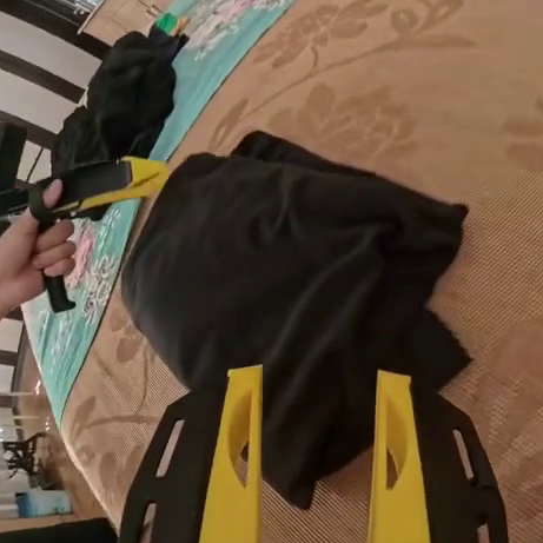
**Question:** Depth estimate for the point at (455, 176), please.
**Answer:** About 201 millimeters.

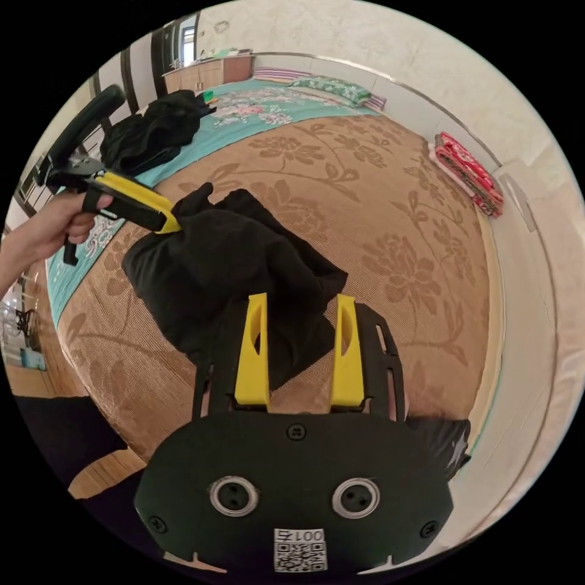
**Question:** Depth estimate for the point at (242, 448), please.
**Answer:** About 39 millimeters.

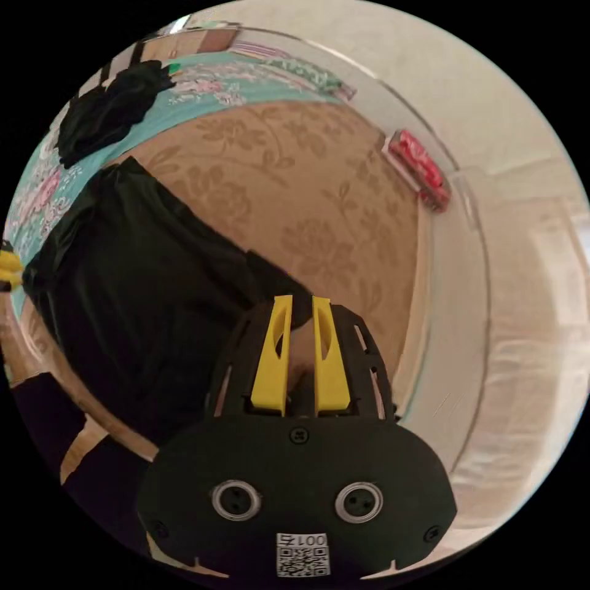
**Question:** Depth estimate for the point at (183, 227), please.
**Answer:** About 225 millimeters.

